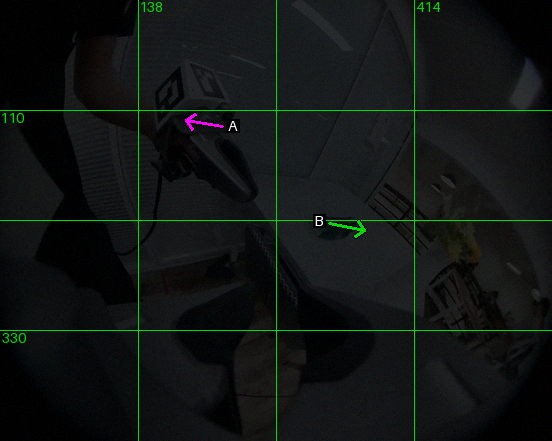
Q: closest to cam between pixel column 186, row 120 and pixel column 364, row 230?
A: pixel column 186, row 120
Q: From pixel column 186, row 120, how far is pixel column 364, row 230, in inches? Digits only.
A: 30.1
